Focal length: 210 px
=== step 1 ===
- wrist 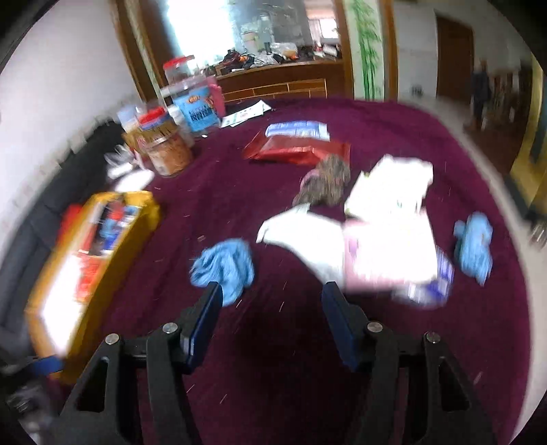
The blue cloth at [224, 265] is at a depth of 7.4 in.
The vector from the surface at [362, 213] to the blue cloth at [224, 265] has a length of 5.9 in.
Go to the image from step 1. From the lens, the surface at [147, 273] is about 9.3 in away.
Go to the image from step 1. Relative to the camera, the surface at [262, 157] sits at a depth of 13.0 in.
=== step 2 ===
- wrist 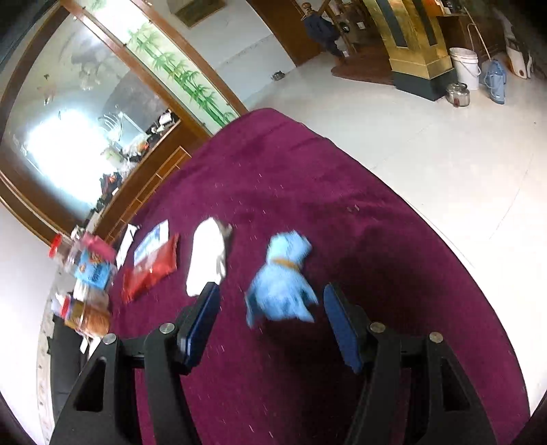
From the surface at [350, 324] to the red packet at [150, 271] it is 13.1 in.
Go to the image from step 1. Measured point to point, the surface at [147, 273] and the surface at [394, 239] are 11.0 in apart.
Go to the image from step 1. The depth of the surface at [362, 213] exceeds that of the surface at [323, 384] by 3.1 in.
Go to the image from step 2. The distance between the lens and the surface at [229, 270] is 9.3 in.
